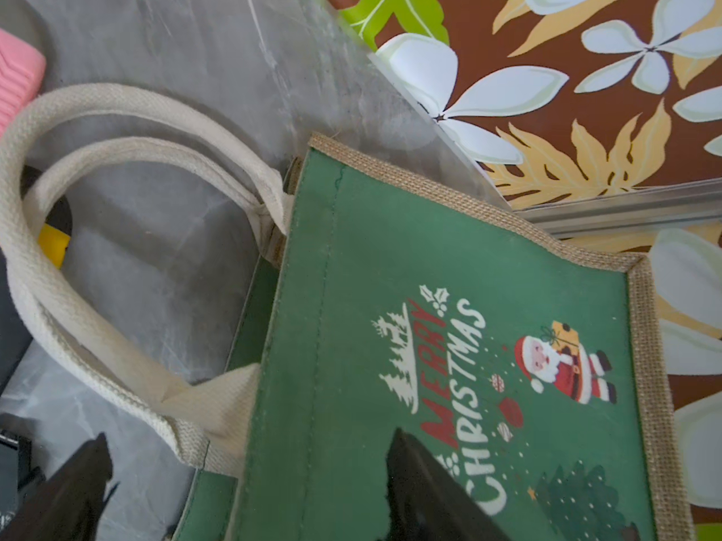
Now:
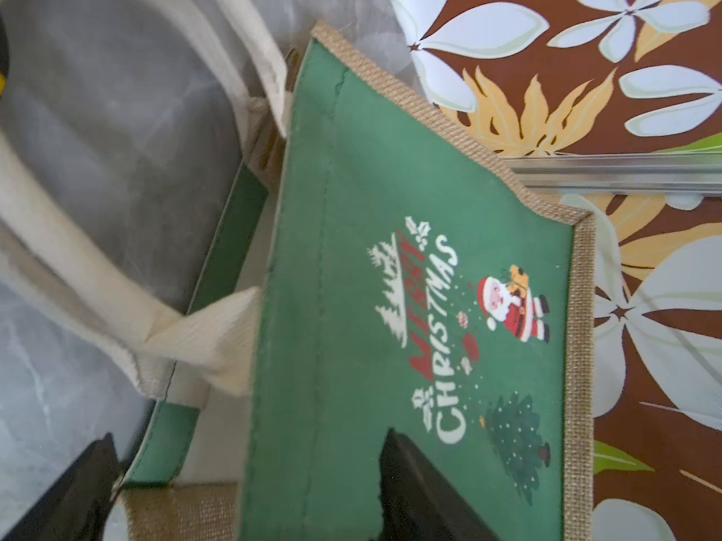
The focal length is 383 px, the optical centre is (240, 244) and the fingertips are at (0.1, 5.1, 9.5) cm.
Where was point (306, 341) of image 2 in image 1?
[300, 408]
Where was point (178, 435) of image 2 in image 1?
[219, 503]
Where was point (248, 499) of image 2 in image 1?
out of view
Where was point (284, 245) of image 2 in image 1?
[281, 326]
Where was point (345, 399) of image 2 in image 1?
[339, 461]
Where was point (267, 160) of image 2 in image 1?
[279, 252]
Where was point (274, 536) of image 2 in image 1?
out of view
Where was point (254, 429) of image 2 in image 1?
[245, 483]
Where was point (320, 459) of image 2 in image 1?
[308, 513]
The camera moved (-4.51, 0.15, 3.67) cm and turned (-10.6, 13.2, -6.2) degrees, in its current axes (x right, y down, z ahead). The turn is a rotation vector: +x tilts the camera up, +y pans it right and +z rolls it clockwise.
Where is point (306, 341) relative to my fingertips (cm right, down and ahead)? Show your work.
Match in image 1: (300, 408)
Lens distortion: small
Without the rotation = (300, 408) rotated by (10.6, -13.2, 6.2) degrees = (197, 329)
Shift in x = 197 − 306 = -109 px
Pixels from centre = 197 − 240 = -43 px
Depth = (focal length × move right − pixels from centre × move ahead) ÷ shift = (383 × (-4.51) − (-43) × 3.67) ÷ (-109) = (-1727.33 − (-157.81)) ÷ (-109) = -1569.52 ÷ (-109) = 14.4 cm
Right of the camera ≈ 2.5 cm
Down from the camera ≈ 3.4 cm
Offset = (right, down, depth) − fingertips = (2.5, 3.4, 14.4) − (0.1, 5.1, 9.5) = (2.4, -1.7, 4.9) cm
Between the fingers? no
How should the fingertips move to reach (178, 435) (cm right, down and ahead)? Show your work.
Match in image 1: (219, 503)
Lens distortion: small
Without the rotation = (219, 503) rotated by (10.6, -13.2, 6.2) degrees = (111, 411)
Shift in x = 111 − 178 = -67 px
Pixels from centre = 111 − 240 = -129 px
Depth = (focal length × move right − pixels from centre × move ahead) ÷ shift = (383 × (-4.51) − (-129) × 3.67) ÷ (-67) = (-1727.33 − (-473.43)) ÷ (-67) = -1253.9 ÷ (-67) = 18.7 cm
Right of the camera ≈ -3.0 cm
Down from the camera ≈ 8.8 cm
Offset = (right, down, depth) − fingertips = (-3.0, 8.8, 18.7) − (0.1, 5.1, 9.5) = (-3.1, 3.7, 9.2) cm
Between the fingers? no
